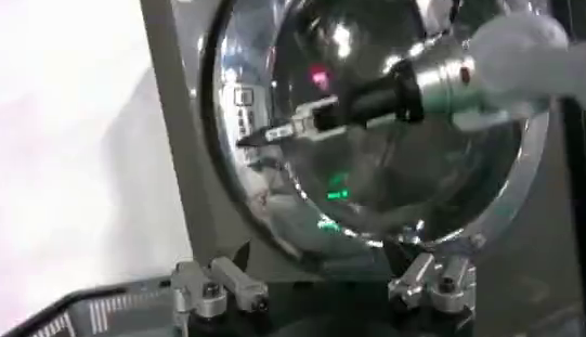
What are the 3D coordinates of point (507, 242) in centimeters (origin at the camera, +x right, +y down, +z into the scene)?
(40.1, 13.8, 65.2)

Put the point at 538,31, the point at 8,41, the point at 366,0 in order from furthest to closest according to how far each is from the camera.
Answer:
1. the point at 8,41
2. the point at 366,0
3. the point at 538,31

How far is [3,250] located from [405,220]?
134.4cm

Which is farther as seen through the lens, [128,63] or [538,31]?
[128,63]

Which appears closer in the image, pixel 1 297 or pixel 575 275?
pixel 575 275

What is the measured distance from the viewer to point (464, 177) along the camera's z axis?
601mm

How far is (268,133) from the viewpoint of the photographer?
0.525 meters

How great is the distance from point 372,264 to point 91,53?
1198mm

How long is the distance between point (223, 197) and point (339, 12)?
1.123 feet

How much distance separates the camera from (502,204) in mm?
562

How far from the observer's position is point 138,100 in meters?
1.270

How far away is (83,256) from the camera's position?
1.263 meters

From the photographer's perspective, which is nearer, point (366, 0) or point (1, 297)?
point (366, 0)

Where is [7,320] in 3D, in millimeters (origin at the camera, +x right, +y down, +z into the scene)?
(-975, 517, 1247)

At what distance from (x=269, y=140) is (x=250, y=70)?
10.3 cm

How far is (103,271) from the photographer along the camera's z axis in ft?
4.175

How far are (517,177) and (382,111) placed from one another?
0.861ft

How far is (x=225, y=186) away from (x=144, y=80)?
3.041 feet

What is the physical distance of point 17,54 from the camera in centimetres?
121.5

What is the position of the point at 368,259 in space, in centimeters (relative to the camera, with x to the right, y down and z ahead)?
(11.9, 14.2, 55.4)

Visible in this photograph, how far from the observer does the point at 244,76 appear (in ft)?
1.697

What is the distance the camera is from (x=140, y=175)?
1.278 meters

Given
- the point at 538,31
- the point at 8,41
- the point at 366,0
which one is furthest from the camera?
the point at 8,41
